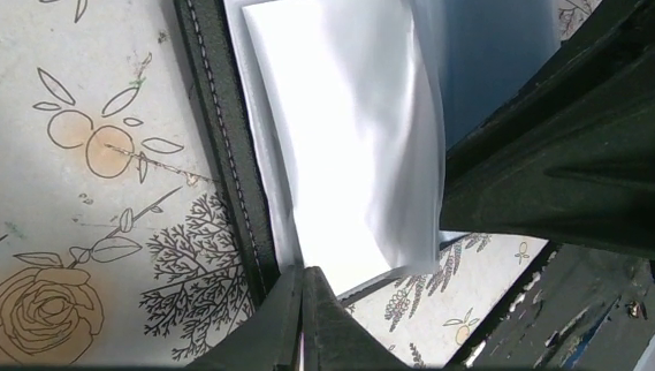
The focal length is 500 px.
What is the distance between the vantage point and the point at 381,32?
0.519 feet

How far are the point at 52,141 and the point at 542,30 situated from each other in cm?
18.2

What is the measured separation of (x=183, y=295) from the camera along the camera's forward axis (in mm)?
132

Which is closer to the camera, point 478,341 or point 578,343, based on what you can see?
point 478,341

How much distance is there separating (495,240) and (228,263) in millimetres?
126

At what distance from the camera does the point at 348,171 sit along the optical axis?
0.156 m

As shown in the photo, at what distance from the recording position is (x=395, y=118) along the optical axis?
0.163m

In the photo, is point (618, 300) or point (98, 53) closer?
point (98, 53)

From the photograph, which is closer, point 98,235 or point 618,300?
point 98,235

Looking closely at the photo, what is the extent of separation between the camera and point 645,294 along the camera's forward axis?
29.9 centimetres

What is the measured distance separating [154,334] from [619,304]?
26.6 centimetres

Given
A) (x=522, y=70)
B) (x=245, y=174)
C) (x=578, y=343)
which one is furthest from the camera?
(x=578, y=343)

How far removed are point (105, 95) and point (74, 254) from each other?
1.53 inches

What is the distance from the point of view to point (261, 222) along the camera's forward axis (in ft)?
0.465

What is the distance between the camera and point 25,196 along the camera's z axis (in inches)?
4.29

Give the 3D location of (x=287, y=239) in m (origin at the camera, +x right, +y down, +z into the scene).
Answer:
(-0.012, 0.016, 0.146)

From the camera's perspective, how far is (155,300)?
128 millimetres

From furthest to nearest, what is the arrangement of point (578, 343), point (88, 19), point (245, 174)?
point (578, 343) > point (245, 174) > point (88, 19)

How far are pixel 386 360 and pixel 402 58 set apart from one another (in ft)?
0.359

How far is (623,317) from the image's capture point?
0.940ft

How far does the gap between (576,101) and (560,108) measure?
13 mm

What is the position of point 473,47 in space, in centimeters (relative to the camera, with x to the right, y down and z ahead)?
(5.2, -4.9, 18.3)

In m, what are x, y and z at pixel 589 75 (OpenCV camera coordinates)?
(0.078, -0.033, 0.152)
